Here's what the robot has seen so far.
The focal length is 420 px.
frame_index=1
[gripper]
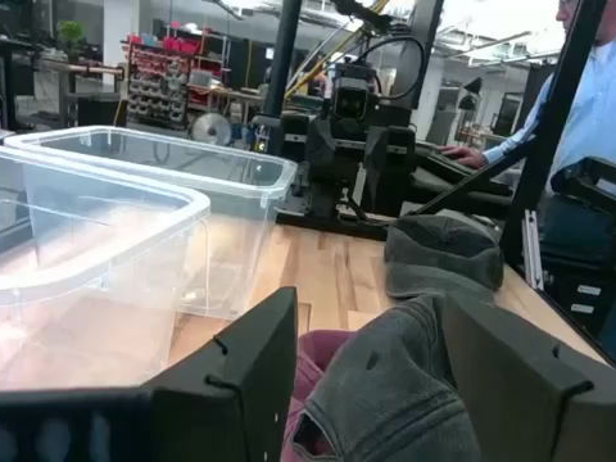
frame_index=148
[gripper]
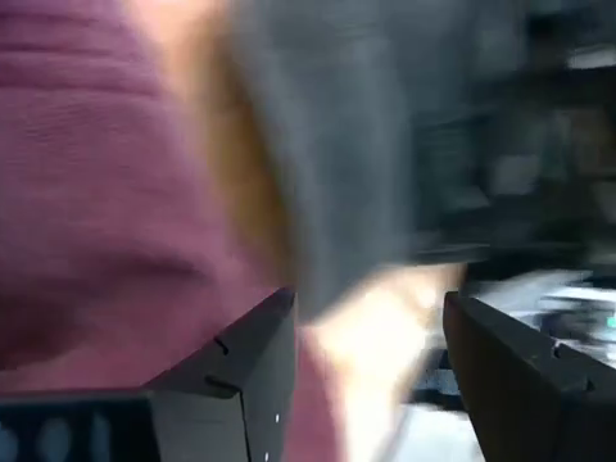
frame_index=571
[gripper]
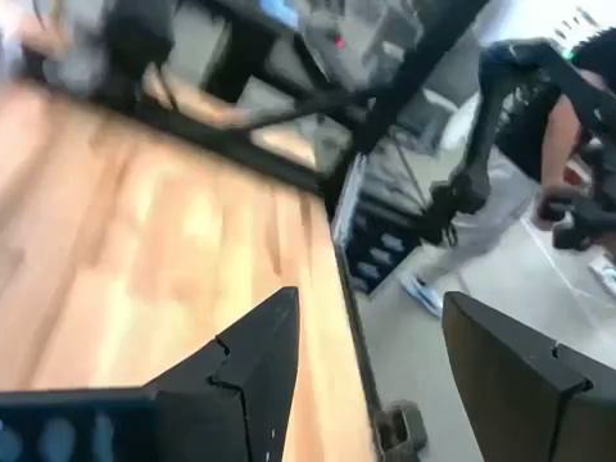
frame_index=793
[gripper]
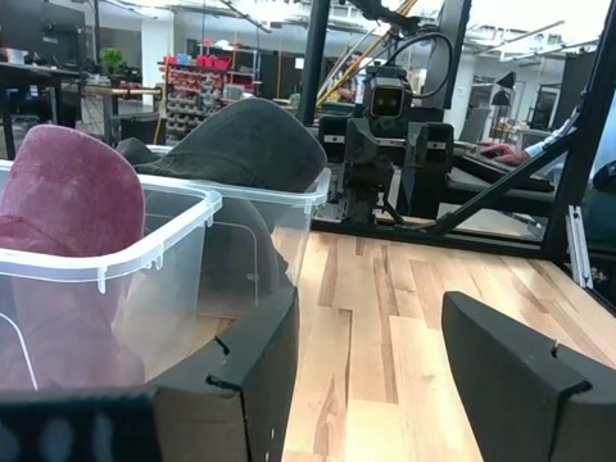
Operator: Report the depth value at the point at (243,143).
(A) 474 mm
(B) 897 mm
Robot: A
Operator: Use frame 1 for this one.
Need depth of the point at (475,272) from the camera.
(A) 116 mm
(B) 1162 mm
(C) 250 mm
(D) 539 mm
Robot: D
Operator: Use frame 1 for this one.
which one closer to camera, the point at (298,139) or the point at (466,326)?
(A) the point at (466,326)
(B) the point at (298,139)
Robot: A
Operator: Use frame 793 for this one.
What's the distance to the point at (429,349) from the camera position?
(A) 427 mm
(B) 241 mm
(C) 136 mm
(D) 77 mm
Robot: A
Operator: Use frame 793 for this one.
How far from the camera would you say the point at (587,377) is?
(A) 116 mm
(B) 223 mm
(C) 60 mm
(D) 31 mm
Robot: C
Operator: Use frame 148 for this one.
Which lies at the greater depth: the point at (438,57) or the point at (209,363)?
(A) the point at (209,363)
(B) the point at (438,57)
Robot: B
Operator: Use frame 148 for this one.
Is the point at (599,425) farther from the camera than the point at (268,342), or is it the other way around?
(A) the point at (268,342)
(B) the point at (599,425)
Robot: A
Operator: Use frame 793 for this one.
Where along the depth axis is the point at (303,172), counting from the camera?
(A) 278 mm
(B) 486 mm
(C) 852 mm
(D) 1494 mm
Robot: B
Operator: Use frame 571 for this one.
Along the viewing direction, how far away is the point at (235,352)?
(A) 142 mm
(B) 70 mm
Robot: B
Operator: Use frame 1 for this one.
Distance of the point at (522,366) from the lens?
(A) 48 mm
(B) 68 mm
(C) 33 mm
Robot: B
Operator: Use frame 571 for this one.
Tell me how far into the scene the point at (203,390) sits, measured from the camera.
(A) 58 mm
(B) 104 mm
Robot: A
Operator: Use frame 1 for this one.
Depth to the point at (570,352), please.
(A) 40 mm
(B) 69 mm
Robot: B
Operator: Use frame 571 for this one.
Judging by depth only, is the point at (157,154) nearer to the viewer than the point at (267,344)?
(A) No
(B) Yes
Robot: A
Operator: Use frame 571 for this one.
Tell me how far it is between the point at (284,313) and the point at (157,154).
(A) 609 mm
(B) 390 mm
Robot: A
